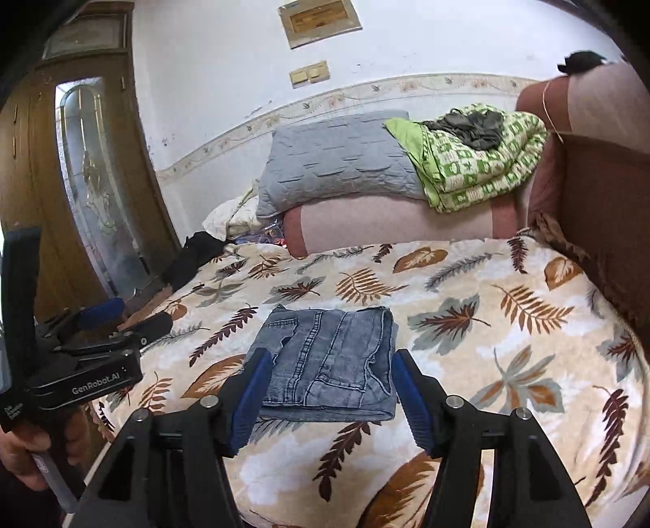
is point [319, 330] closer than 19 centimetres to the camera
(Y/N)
N

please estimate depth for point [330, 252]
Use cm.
81.5

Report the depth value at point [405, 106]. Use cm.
74.7

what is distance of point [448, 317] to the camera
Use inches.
16.2

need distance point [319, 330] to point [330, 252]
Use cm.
46.4

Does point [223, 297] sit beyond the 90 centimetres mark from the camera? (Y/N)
N

